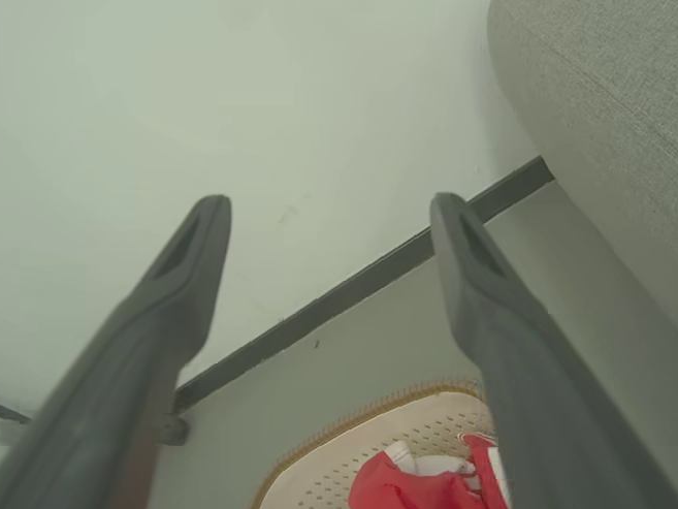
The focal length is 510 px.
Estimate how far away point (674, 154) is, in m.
0.239
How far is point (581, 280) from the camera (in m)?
0.581
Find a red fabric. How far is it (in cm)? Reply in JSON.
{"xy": [397, 501], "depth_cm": 39.3}
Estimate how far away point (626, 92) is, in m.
0.272
